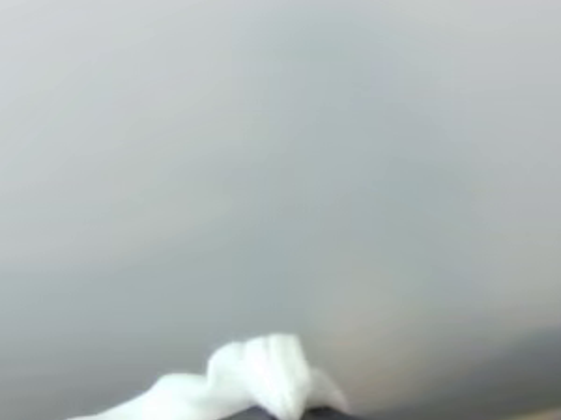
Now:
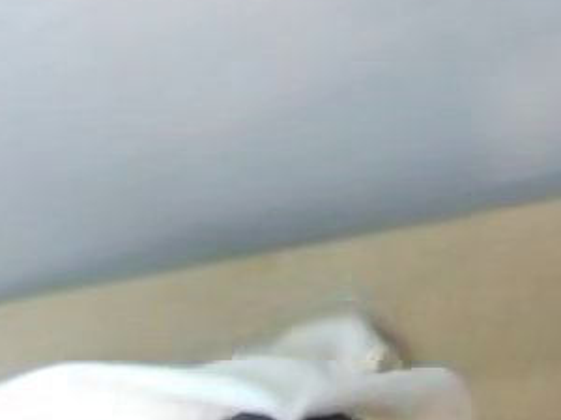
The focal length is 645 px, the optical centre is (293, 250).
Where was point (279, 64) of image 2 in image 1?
[109, 302]
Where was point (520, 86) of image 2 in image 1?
[336, 341]
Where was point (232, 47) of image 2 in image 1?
[67, 281]
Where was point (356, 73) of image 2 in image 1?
[180, 318]
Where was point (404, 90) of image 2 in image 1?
[225, 337]
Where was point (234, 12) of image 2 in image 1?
[73, 249]
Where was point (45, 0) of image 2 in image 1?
out of view
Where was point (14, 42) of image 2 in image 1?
out of view
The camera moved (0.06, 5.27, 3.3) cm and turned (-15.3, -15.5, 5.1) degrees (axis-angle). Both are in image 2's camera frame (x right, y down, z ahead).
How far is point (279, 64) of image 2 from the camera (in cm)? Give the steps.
In image 1: (109, 302)
Lens distortion: too large to triangulate
Estimated depth: about 46.3 cm
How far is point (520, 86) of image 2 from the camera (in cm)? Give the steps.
In image 1: (336, 341)
Lens distortion: too large to triangulate
Estimated depth: about 45.9 cm
